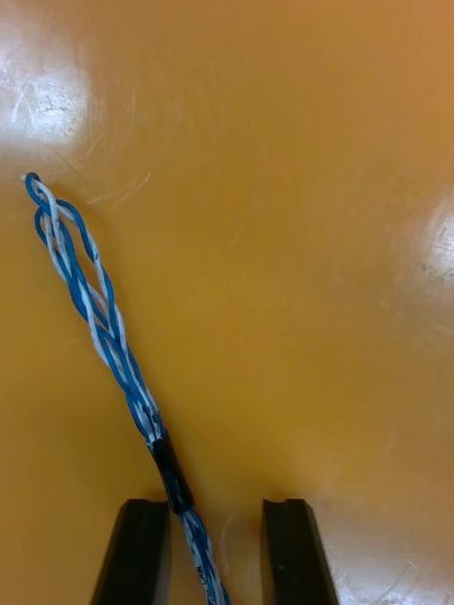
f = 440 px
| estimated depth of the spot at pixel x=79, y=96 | 88 mm. |
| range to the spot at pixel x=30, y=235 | 93 mm. |
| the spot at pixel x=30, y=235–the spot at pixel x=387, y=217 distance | 75 mm. |
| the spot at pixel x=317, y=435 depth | 103 mm. |
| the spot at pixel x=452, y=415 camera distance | 102 mm. |
